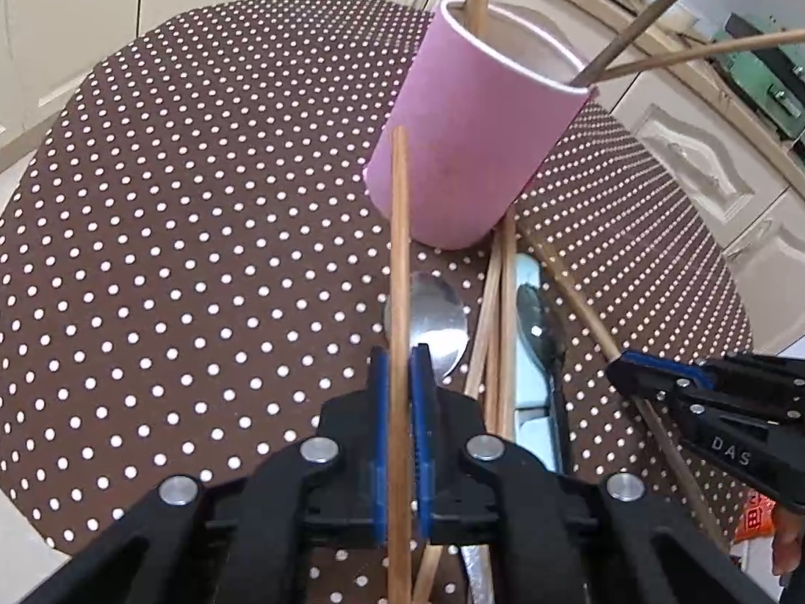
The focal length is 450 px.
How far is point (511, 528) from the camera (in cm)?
6.1
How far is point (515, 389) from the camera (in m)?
0.195
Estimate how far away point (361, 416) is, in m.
0.095
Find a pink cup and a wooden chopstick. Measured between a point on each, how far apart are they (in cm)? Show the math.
Pink cup: pixel (476, 129), depth ≈ 18.8 cm
Wooden chopstick: pixel (401, 232), depth ≈ 15.7 cm
Difference across the image ≈ 5.6 cm
Depth difference = 18.8 - 15.7 = 3.1 cm
Straight-line distance = √(difference across the image² + depth difference²) = √(5.6² + 3.1²) = 6.4 cm
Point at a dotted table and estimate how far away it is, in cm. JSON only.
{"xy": [183, 211], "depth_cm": 19.9}
